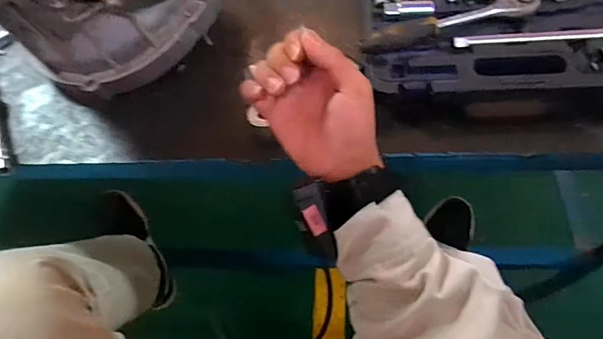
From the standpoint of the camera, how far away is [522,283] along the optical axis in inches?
40.72

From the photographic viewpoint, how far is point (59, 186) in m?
0.95

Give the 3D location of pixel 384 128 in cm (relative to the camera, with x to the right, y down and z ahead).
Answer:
(11.6, -5.7, 57.4)

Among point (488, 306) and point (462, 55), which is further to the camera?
point (462, 55)

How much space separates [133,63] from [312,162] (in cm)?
33.0

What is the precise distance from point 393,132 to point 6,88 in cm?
56.0

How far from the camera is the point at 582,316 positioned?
2.775 feet

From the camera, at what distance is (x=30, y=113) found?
0.59 meters

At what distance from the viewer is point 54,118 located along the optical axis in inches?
23.16

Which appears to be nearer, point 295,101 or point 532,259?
point 295,101

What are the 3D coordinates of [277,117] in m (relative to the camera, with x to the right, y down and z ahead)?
(-0.021, -0.046, 0.365)

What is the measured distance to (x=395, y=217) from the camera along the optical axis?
1.084 ft

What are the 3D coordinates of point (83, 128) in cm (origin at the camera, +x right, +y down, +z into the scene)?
(-29.5, -5.6, 57.6)

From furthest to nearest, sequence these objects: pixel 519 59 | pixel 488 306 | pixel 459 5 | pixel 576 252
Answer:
pixel 576 252
pixel 459 5
pixel 519 59
pixel 488 306

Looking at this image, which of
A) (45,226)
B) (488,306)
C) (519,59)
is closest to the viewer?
(488,306)

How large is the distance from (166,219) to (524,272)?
865mm

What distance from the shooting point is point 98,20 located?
0.51 metres

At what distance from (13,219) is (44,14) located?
618 mm

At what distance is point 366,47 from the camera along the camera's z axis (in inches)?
20.47

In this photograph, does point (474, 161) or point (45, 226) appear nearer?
point (474, 161)

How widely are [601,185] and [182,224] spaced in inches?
31.97

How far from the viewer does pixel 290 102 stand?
364mm

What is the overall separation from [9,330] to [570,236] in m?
0.97
